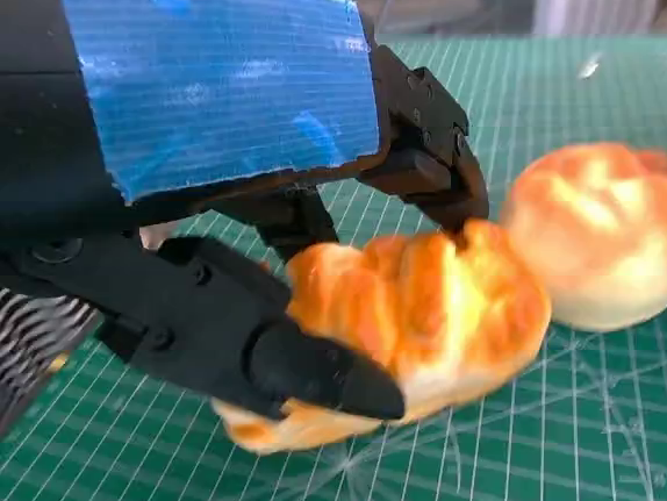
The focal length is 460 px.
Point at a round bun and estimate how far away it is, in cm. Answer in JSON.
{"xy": [610, 233], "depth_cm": 14.2}
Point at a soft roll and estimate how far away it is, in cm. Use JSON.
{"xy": [401, 326], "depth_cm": 12.7}
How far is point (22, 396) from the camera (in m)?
0.172
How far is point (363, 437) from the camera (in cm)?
14.6
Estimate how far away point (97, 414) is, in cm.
16.4
